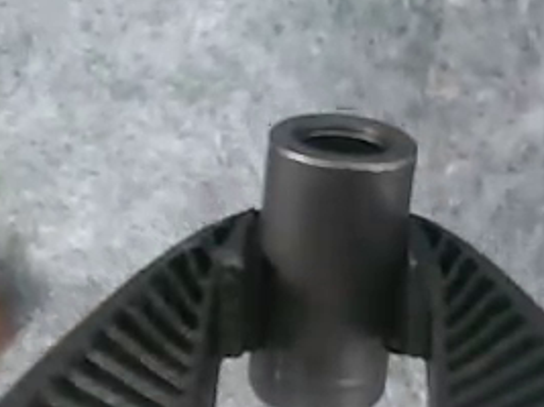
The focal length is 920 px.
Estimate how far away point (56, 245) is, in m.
0.16
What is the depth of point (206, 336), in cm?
10.7
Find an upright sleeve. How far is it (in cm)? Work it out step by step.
Position in the image: (333, 186)
Opposite edges: (267, 261), (408, 271)
Size in pixels = √((408 - 267)² + (271 - 261)²) = 141 px
True size ≈ 1.9 cm
Depth = focal length · true size / size in pixels = 920 · 1.9 / 141 = 12.4 cm
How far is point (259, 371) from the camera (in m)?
0.12
